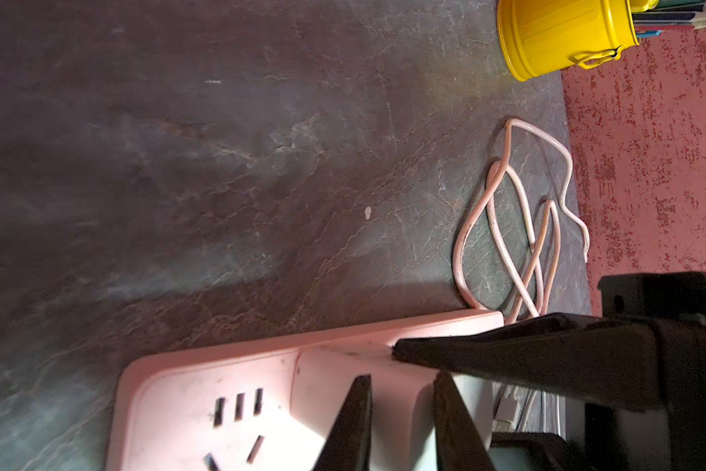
Starting at the pink power strip at (198, 385) in the picture, which horizontal direction leads away from the white charging adapter at (401, 406), right or left?

left

If the gripper slid straight sideways into the pink power strip at (198, 385), which side of the pink power strip at (198, 385), as the camera sees it, would take the hit, left or right?

right

